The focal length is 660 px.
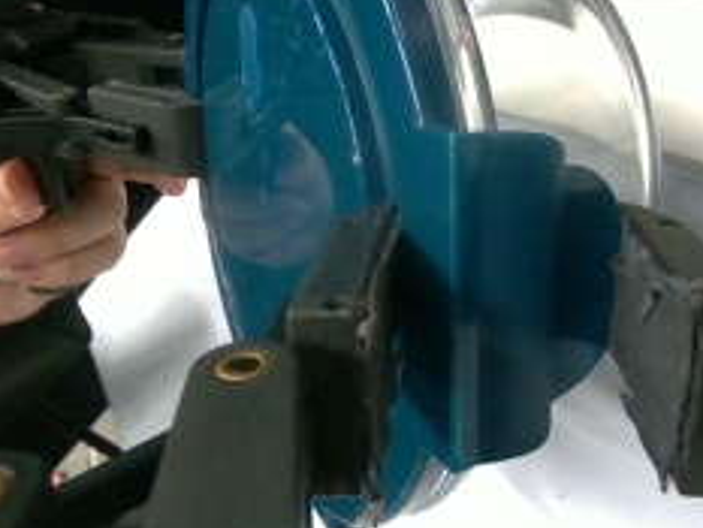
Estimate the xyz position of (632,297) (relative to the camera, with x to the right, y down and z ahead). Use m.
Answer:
(0.039, 0.005, 0.087)

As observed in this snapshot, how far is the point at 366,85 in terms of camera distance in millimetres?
96

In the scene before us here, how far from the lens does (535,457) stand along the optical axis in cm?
21.8

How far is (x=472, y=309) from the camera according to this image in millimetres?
85

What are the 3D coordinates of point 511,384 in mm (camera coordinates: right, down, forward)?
(22, 17, 90)

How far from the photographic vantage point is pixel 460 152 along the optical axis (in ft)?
0.26

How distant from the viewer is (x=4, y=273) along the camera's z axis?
0.889ft

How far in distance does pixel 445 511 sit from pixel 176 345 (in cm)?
24.3

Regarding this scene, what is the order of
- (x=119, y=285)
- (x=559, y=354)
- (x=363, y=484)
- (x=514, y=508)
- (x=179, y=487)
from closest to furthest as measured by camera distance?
(x=179, y=487) → (x=363, y=484) → (x=559, y=354) → (x=514, y=508) → (x=119, y=285)

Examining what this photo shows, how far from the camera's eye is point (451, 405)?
0.09 meters

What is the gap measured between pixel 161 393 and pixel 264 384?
0.37 m

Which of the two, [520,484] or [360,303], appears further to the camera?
[520,484]

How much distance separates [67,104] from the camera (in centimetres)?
20.9

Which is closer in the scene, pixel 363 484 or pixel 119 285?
pixel 363 484

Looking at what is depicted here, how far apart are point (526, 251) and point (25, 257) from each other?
23.3 cm

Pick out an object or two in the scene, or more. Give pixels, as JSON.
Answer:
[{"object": "lid", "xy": [285, 95]}]

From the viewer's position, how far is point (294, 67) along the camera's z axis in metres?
0.13
